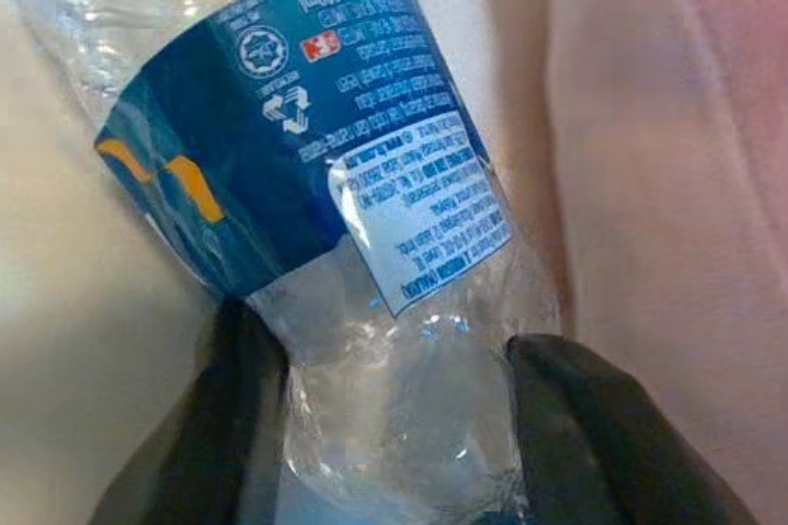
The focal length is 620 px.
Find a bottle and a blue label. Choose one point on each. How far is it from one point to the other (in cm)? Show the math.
Bottle: pixel (260, 76), depth ≈ 8.1 cm
Blue label: pixel (296, 124), depth ≈ 8.2 cm
Difference in the image plane ≈ 0.8 cm
Depth difference = 8.2 − 8.1 = 0.1 cm
Straight-line distance = √(difference in the image plane² + depth difference²) = √(0.8² + 0.1²) = 0.8 cm
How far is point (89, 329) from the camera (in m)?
0.097
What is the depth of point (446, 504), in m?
0.102
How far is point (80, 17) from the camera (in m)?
0.096
